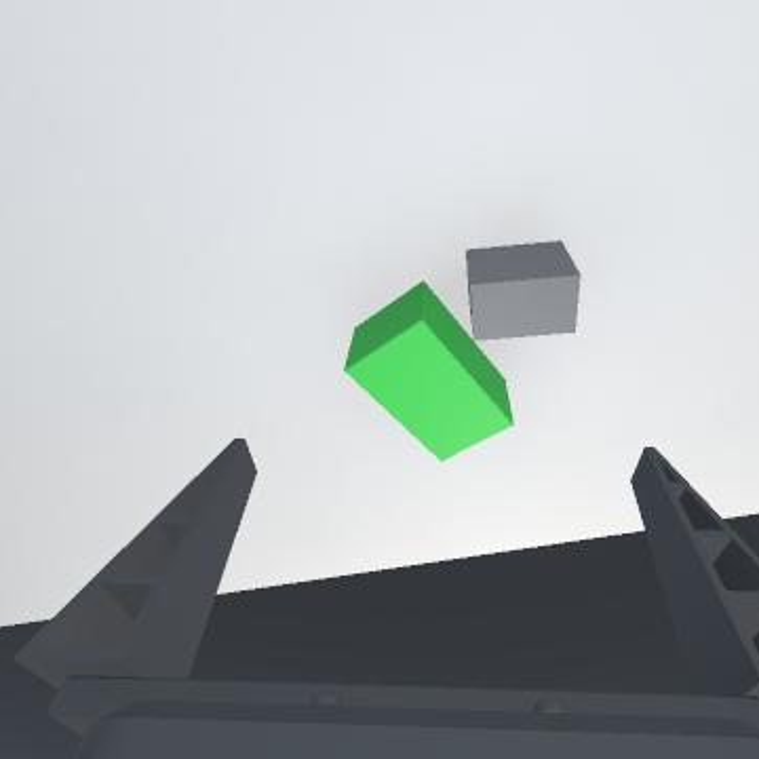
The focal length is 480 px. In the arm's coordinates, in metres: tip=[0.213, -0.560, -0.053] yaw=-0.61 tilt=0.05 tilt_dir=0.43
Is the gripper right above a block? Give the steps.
Block: pixel (429, 374)
Where the gripper would land: (441, 386)
Offset right in the picture ≈ -0.003 m
Offset up in the picture ≈ 0.005 m
Picture right, in the arm's axes = (cos(yaw), sin(yaw)) = (cos(-0.61), sin(-0.61)) = (0.820, -0.573)
Picture up, in the arm's axes = (-sin(yaw), cos(yaw)) = (0.573, 0.820)
Move = offset right * picture right + offset up * picture up = -0.003 * (0.820, -0.573) + 0.005 * (0.573, 0.820) = (0.000, 0.006) m
Target = tip + move = (0.213, -0.560) + (0.000, 0.006) = (0.213, -0.554) m
Length of the move = sqrt(0.000^2 + 0.006^2) = 0.006 m
Lined up (within 0.02 m)? 0.006 < 0.02, so yes
